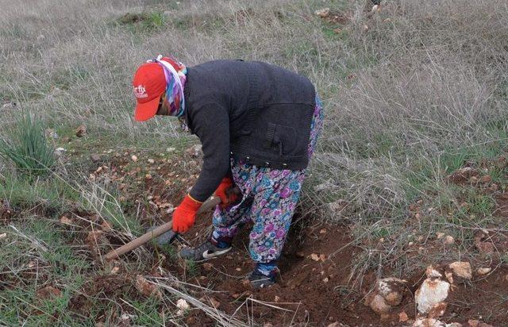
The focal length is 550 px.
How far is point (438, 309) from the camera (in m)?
2.137
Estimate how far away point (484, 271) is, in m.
2.241
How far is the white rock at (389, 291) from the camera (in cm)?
231.4
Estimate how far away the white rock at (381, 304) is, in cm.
230.5
